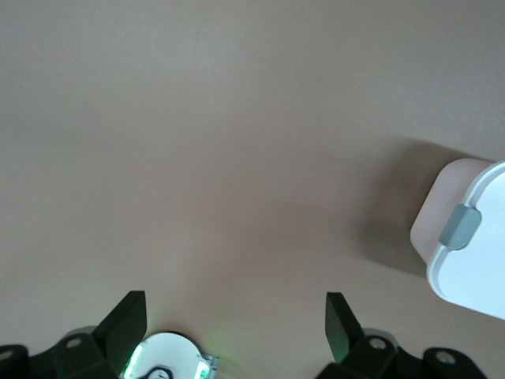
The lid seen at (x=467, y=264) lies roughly 17.2 inches from the fingertips.
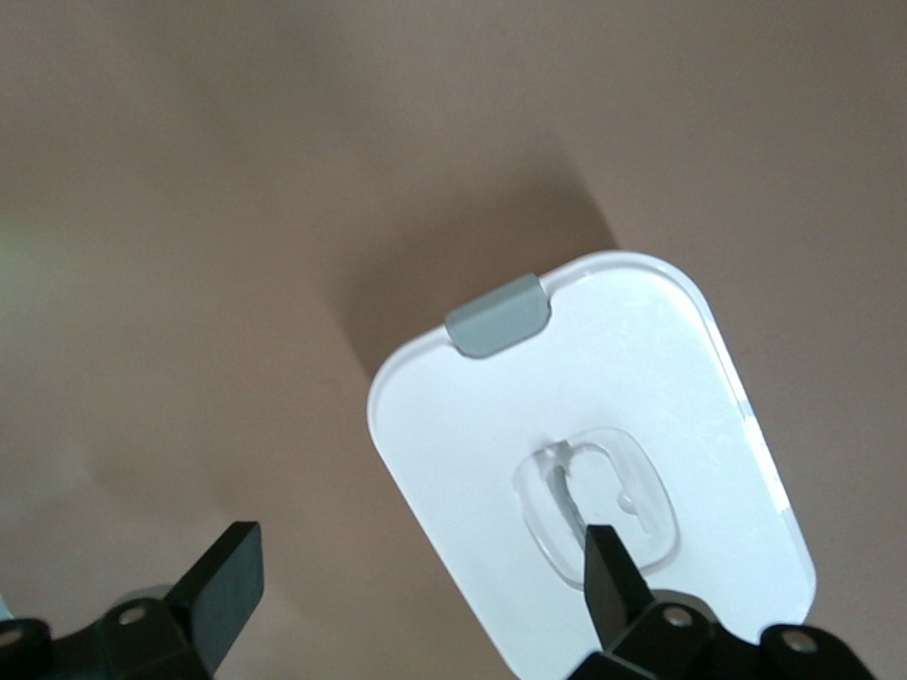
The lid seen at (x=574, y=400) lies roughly 8.4 inches from the fingertips.
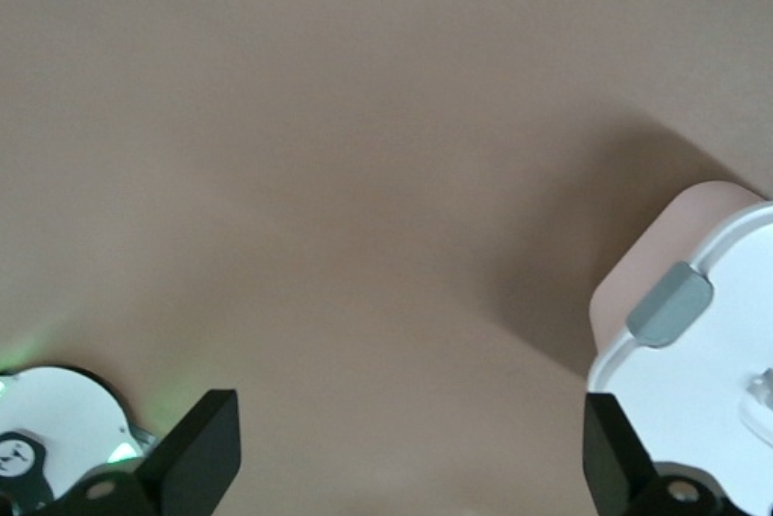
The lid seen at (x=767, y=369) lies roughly 14.9 inches from the fingertips.
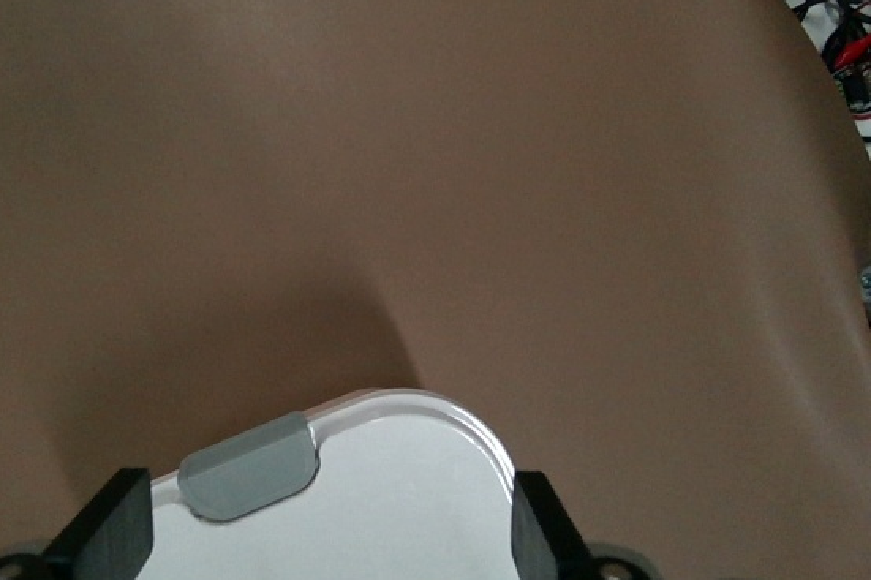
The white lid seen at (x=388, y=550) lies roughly 5.9 inches from the fingertips.
